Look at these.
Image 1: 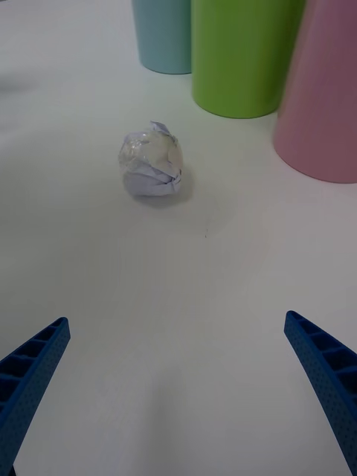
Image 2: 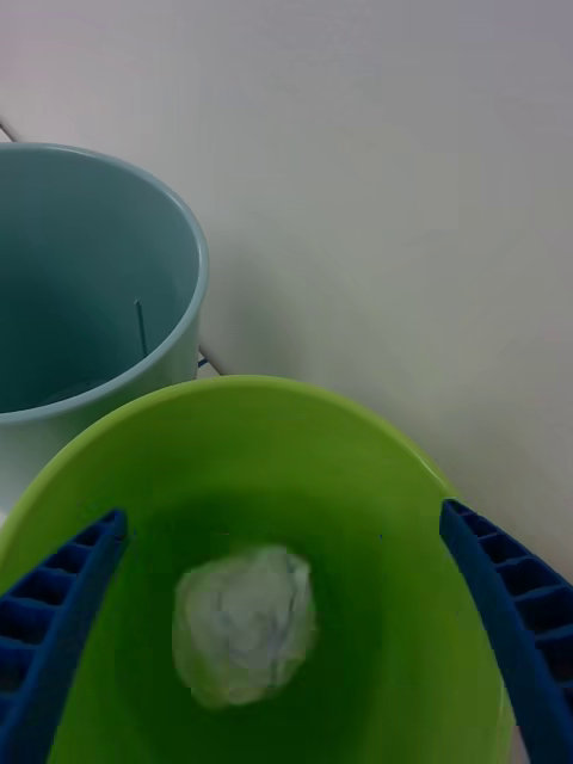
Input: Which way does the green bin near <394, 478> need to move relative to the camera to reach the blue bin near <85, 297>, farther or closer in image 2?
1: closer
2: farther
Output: 2: farther
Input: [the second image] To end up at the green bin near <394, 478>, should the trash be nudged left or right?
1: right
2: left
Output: 1: right
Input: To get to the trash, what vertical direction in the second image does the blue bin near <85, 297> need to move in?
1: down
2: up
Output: 1: down
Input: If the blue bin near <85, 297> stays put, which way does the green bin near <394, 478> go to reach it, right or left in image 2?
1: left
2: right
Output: 1: left
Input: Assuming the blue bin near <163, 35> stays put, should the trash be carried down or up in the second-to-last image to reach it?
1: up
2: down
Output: 1: up
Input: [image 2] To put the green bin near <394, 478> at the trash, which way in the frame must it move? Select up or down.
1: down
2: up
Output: 1: down
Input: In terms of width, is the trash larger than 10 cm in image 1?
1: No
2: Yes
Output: 1: No
